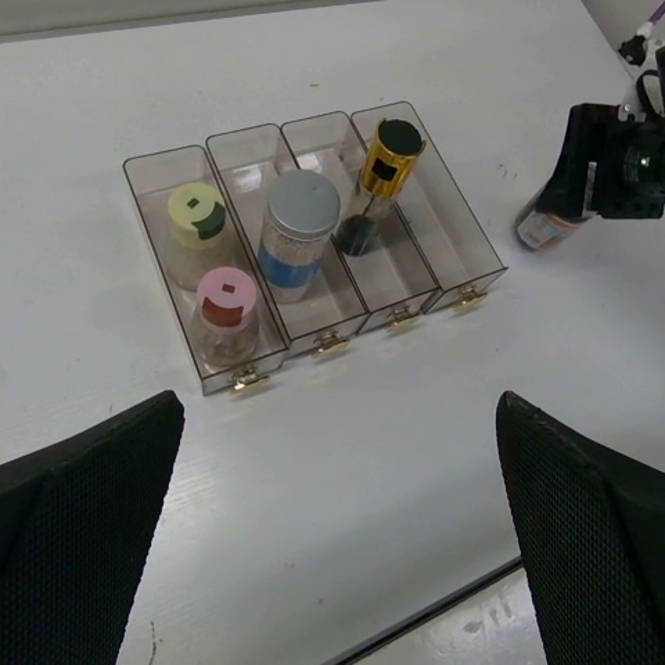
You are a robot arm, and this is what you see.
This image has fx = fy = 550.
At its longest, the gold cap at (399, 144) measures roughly 66 mm.
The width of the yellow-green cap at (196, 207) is 44 mm.
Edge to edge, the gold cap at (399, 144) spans 37 mm.
